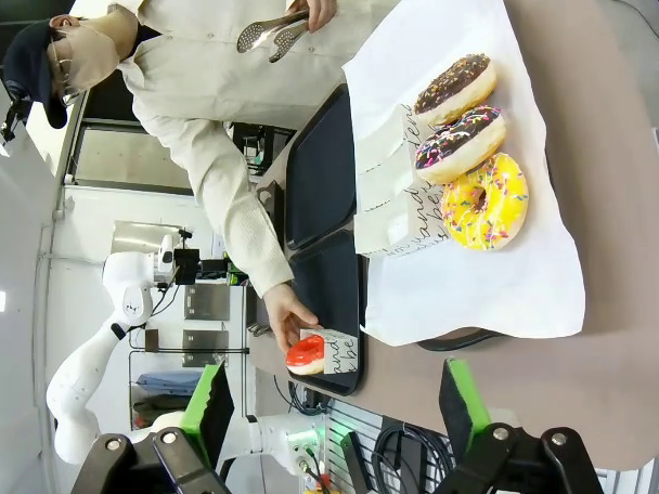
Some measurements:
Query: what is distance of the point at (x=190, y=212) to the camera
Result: 170.5 in.
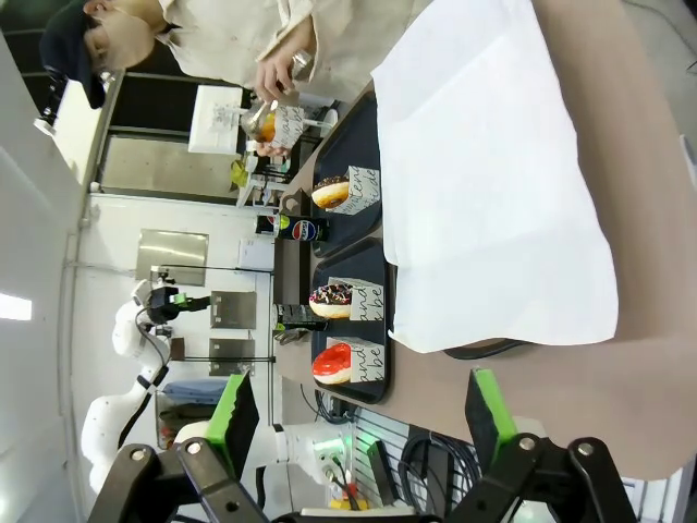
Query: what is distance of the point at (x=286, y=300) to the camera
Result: 41.0 in.
